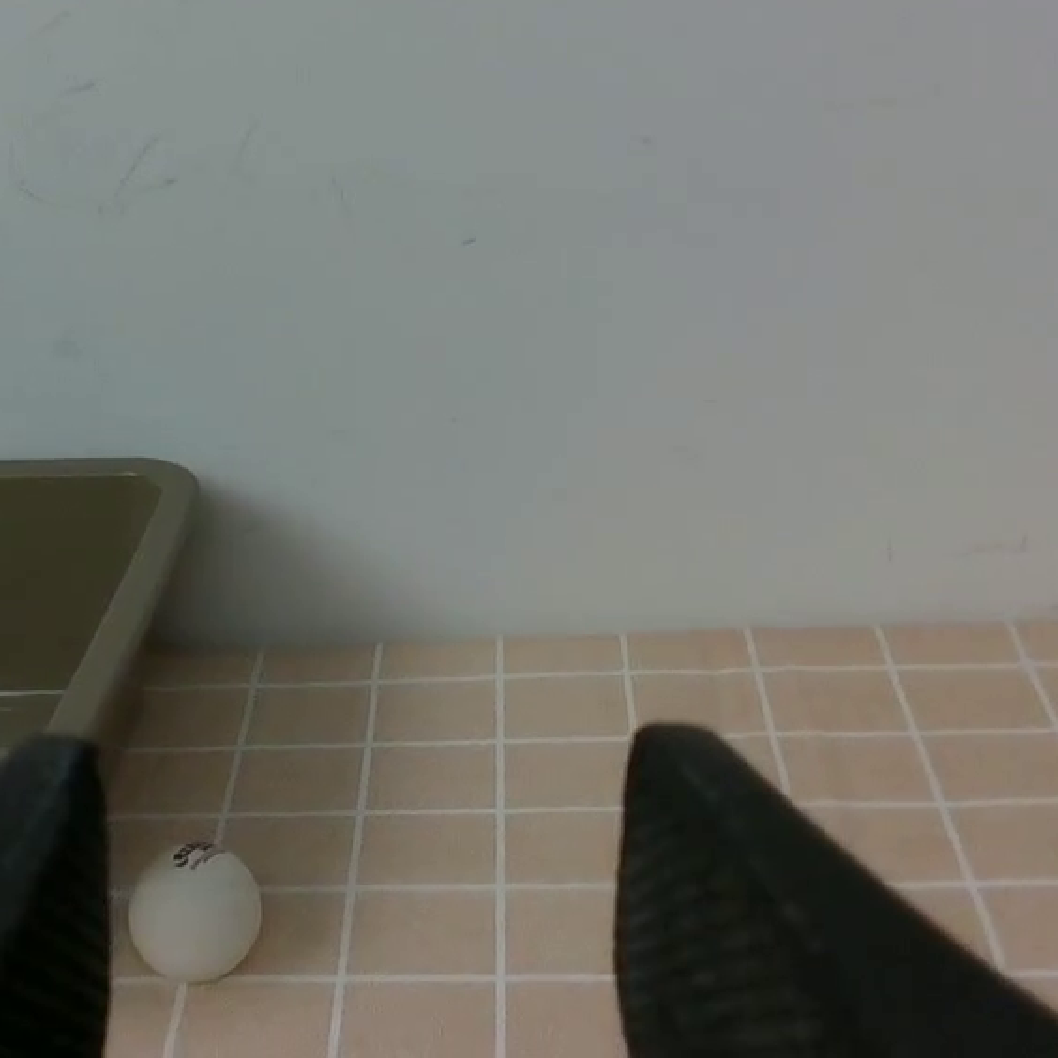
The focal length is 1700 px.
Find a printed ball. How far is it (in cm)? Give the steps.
Pixel: (196, 891)
Edge pixels: (146, 962), (243, 865)
Size in the image = sqrt((243 - 146)^2 + (962 - 865)^2) = 137 px
Actual size: about 4.0 cm
Depth = focal length * actual size / size in the image = 1700 * 4.0 / 137 = 49.6 cm
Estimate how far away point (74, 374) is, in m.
0.656
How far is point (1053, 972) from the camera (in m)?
0.489
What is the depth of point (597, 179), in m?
0.602
